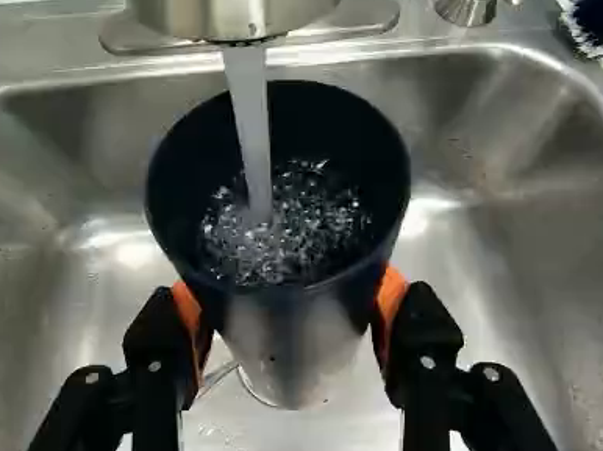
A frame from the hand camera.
1. Judging from the image, how far is the surface at (417,10) from the surface at (21,280)? (in centimeters) Tell me briefly.
Looks like 45.8cm.
2. distance camera the steel sink at (539,217)
(in centimeters) Tell me briefly.
Somewhere near 37.0cm.
3. What's the distance between the surface at (328,447) and the surface at (397,280)? (in centimeters) Answer in a sentence.
I get 29.4cm.
4. Depth comparison between the surface at (46,220) and the surface at (417,10): which is farther? Answer in a sentence.
That would be the surface at (46,220).
5. What is the true 3D distance from the steel sink at (539,217) to the surface at (46,220)? (in centimeters) Tell me briefly.
Roughly 50.2cm.
6. What's the depth to the surface at (328,447)? (in centimeters) Answer in a sentence.
Its depth is about 38.5cm.
